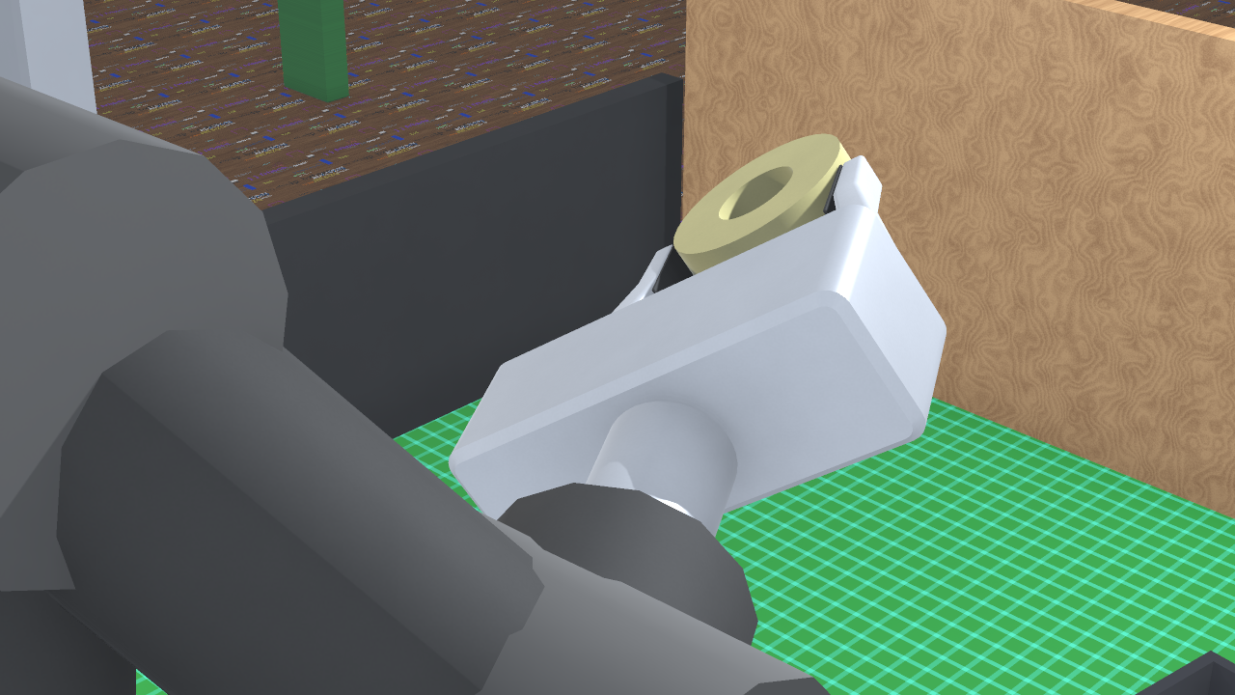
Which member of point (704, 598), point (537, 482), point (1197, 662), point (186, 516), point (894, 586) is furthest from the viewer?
point (894, 586)

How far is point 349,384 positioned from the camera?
3.970ft

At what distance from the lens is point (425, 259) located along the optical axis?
122.3 centimetres

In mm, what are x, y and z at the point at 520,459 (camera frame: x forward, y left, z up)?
(620, 31, -35)

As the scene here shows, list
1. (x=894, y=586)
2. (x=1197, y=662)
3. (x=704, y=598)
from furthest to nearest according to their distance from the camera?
(x=894, y=586) > (x=1197, y=662) > (x=704, y=598)

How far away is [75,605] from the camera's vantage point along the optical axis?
453mm

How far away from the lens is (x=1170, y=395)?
1130 mm

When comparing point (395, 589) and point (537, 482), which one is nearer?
point (395, 589)

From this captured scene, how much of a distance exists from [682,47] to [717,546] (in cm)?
388.2

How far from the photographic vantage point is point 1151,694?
941mm

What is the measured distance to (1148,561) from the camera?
1.087m

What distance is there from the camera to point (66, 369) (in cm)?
42.8

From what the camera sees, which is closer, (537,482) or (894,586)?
(537,482)

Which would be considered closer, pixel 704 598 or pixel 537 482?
pixel 704 598

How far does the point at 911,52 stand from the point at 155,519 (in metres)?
0.823

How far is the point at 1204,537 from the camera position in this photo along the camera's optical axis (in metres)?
1.110

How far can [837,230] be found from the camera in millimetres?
592

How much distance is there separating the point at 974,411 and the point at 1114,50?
26.1 centimetres

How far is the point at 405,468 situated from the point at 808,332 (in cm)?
14.8

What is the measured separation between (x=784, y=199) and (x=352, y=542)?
29.5 cm

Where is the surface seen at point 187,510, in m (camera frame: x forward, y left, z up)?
(0.438, 0.096, -0.036)

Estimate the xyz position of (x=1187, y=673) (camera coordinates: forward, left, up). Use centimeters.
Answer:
(95.6, -27.7, -15.8)

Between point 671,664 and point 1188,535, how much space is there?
0.736m
